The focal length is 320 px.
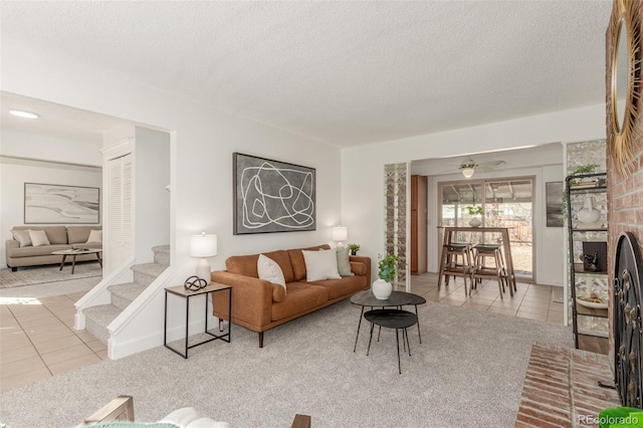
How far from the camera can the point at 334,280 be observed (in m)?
4.28

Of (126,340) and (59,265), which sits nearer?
(126,340)

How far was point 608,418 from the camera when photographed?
70 centimetres

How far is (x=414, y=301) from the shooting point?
3.09 meters

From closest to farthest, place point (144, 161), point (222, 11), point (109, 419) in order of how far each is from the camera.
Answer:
point (109, 419) → point (222, 11) → point (144, 161)

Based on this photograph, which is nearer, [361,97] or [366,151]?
[361,97]

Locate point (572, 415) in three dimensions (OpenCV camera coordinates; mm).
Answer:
(1119, 899, 1421)

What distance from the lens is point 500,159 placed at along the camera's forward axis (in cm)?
632

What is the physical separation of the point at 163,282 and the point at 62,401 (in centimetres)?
122

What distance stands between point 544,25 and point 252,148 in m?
3.18

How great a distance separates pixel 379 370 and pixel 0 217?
8998 millimetres

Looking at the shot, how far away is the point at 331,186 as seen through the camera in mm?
5578

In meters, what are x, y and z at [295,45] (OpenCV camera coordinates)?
(-0.19, -1.25, 2.37)

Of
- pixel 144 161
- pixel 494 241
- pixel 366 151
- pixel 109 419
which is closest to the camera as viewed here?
pixel 109 419

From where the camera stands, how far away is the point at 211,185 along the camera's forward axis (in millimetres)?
3678

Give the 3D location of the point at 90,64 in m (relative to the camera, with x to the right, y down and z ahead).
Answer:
(-1.94, -1.26, 2.68)

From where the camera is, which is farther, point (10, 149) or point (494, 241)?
point (494, 241)

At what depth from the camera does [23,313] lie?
4.05 metres

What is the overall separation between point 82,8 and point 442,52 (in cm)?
246

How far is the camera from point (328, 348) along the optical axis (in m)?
3.10

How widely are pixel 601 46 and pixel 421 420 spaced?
295 cm

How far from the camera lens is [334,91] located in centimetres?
324

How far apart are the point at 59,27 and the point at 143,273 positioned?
2602 mm
